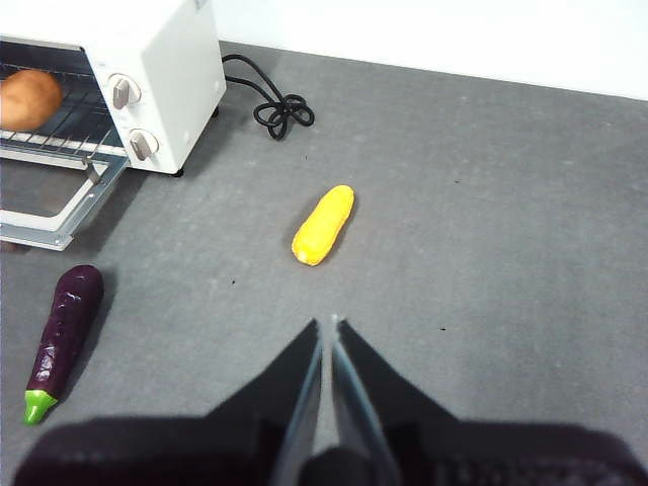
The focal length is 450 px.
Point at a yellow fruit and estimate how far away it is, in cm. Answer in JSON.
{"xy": [323, 224], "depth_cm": 54.8}
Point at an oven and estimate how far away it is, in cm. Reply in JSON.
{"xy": [152, 61], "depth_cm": 49.1}
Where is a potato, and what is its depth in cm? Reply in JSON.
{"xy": [28, 98], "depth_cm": 53.7}
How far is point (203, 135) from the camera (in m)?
0.70
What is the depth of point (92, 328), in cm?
49.4
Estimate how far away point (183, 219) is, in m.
0.59
